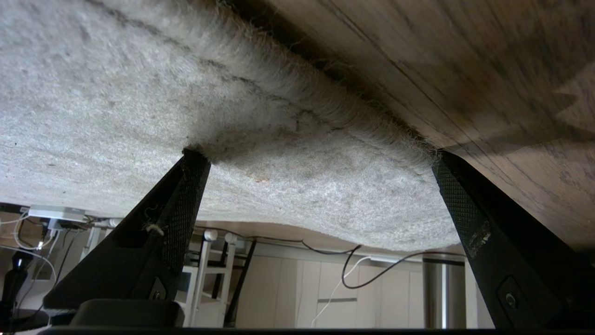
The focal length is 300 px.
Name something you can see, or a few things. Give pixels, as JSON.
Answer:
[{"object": "floor", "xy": [464, 69]}]

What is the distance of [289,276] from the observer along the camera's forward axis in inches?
81.88

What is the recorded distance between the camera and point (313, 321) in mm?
2075

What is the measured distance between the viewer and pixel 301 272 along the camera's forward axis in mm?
2126

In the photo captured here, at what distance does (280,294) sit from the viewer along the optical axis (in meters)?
2.000
